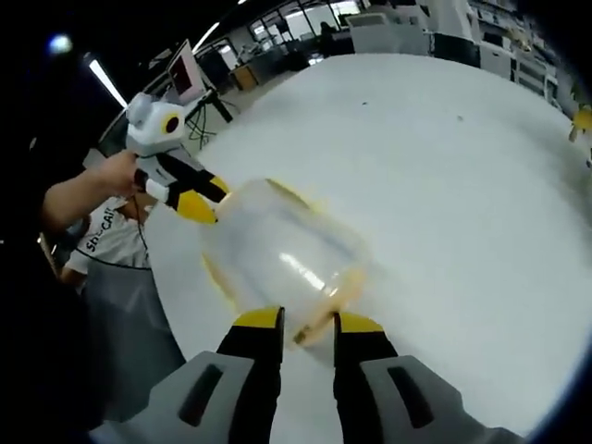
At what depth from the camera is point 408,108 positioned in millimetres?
303

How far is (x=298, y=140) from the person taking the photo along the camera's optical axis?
1.207 feet

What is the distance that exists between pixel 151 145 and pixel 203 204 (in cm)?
10.9

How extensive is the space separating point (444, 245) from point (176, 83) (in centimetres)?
106.3

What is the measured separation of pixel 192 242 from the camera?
334 mm

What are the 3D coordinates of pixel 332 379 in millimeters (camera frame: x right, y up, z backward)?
(29, -151, -146)

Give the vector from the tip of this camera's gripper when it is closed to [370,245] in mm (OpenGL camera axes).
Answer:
(63, 33, -78)

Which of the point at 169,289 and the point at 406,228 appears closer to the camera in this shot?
the point at 406,228

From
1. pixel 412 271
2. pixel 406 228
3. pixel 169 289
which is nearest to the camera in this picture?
pixel 412 271

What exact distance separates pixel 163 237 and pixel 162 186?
314 mm

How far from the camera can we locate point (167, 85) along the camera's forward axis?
334.7 centimetres

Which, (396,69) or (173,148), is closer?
(173,148)

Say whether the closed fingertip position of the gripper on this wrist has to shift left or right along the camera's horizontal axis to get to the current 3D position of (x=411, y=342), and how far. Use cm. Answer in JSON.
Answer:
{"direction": "right", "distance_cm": 8.9}

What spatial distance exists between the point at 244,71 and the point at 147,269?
16.724ft

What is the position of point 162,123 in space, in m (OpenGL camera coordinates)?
(-0.170, 0.123, -0.168)

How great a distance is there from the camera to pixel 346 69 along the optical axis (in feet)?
1.785

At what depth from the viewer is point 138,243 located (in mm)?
646

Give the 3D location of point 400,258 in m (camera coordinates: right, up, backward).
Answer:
(0.102, -0.035, -0.185)

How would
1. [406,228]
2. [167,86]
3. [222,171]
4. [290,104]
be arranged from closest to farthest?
[406,228] < [222,171] < [290,104] < [167,86]

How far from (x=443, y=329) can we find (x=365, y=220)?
0.498ft

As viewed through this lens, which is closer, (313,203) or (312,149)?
(313,203)

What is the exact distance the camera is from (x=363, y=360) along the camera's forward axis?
0.211ft

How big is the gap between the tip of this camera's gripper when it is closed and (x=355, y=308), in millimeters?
70

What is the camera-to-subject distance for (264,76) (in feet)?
12.369

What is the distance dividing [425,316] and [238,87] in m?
5.740

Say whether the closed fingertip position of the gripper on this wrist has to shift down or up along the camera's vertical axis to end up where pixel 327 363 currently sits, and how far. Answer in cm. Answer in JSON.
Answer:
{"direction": "down", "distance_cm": 8.2}

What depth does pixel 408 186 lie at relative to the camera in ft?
0.729
